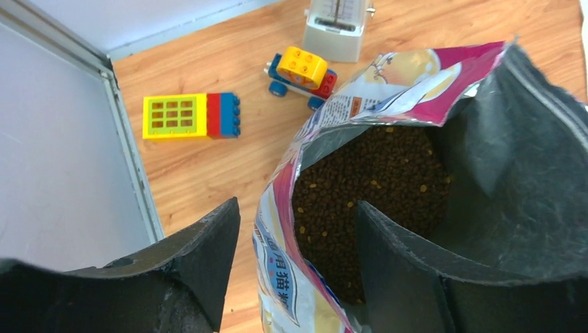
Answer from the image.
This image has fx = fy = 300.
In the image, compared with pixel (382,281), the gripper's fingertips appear higher.
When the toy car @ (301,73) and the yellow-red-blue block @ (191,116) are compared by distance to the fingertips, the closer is the toy car.
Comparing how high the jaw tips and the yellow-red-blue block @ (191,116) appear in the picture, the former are lower.
